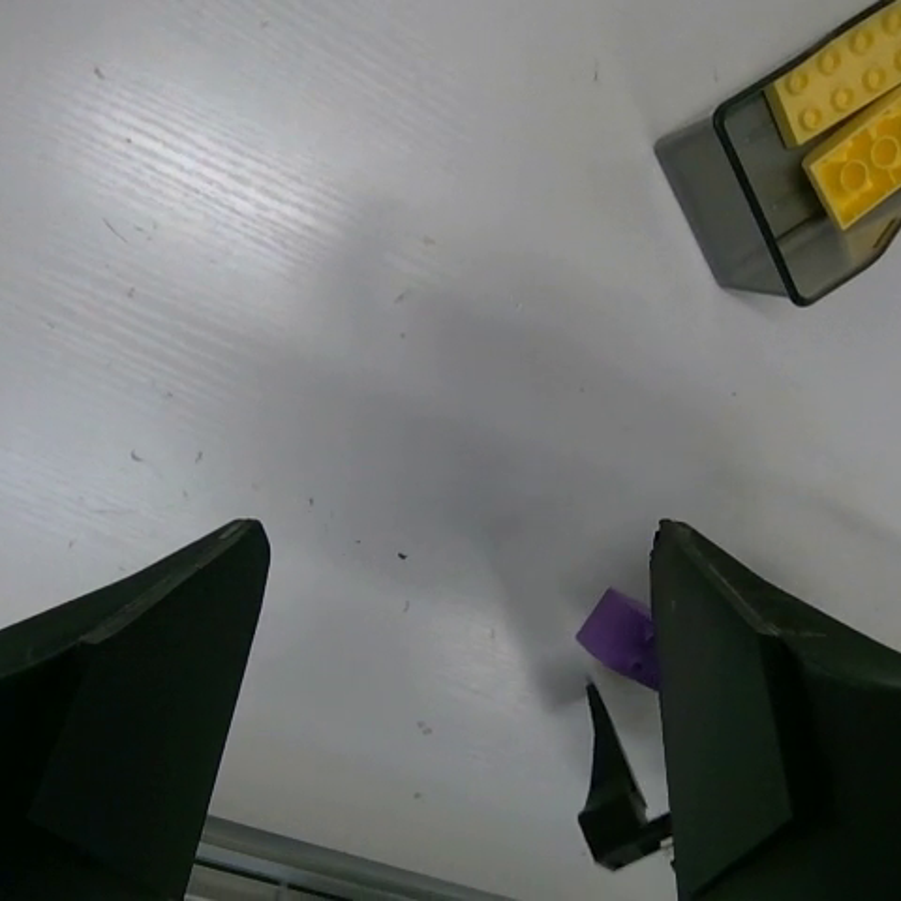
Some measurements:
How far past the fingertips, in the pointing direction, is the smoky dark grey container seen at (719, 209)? Approx. 6.9 inches.
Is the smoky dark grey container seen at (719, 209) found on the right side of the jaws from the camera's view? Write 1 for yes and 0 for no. 1
